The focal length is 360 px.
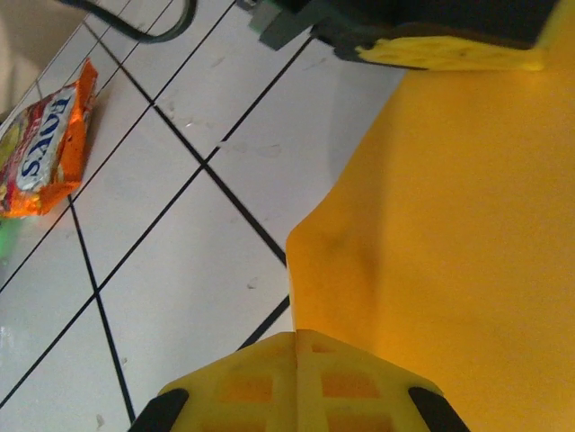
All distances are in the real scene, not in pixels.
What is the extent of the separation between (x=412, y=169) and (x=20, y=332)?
27.3cm

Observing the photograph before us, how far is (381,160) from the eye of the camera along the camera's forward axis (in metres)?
0.139

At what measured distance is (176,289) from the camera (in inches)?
6.87

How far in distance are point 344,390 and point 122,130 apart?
0.871ft

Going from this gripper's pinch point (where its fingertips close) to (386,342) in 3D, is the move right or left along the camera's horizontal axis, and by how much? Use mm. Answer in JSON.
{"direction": "right", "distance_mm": 30}

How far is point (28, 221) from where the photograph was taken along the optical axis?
307 millimetres

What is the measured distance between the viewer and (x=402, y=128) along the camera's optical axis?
13.9 cm

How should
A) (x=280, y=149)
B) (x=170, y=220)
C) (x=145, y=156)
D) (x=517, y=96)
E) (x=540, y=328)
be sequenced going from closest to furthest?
(x=540, y=328), (x=517, y=96), (x=280, y=149), (x=170, y=220), (x=145, y=156)

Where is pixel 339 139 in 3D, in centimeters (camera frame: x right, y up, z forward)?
(2.3, 3.5, 15.5)

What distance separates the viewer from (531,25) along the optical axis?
89 mm

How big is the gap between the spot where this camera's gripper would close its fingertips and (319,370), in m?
0.024

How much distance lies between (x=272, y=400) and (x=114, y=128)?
0.918 ft

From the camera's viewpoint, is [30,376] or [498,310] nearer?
[498,310]

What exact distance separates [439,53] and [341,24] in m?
0.036

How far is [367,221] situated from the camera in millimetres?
132

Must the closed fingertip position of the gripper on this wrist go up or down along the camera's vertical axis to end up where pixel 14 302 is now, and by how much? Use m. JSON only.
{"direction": "down", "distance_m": 0.027}

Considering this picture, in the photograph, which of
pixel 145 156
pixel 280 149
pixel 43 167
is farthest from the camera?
pixel 43 167

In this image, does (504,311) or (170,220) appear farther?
(170,220)

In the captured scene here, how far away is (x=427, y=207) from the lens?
121 mm

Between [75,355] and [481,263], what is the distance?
21.1 cm

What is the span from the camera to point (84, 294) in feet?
0.712

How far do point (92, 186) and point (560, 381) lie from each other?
0.939 feet

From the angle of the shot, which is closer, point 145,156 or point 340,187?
point 340,187

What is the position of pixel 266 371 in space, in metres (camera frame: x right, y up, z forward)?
(-0.004, -0.030, 0.070)

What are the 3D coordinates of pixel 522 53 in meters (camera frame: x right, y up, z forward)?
(0.065, 0.046, 0.097)

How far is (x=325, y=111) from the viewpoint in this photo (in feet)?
0.545

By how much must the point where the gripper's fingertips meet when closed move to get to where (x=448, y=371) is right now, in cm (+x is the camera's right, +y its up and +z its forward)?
(4.4, -0.9, 0.7)
